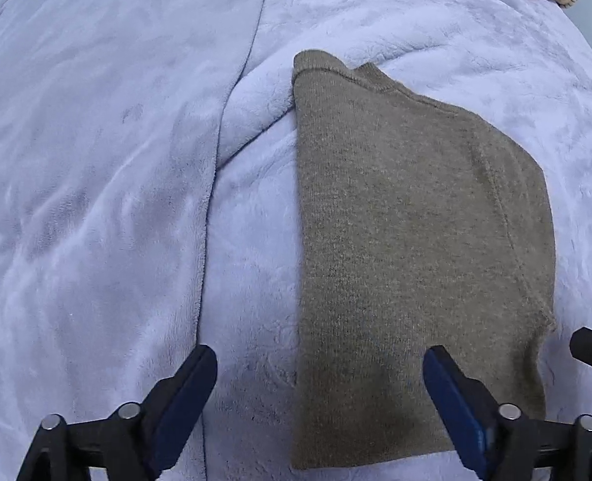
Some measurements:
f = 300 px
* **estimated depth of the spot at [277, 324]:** 204 mm
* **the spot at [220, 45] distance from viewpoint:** 248 mm
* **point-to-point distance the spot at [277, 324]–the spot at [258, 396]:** 52 mm
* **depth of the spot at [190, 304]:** 203 mm
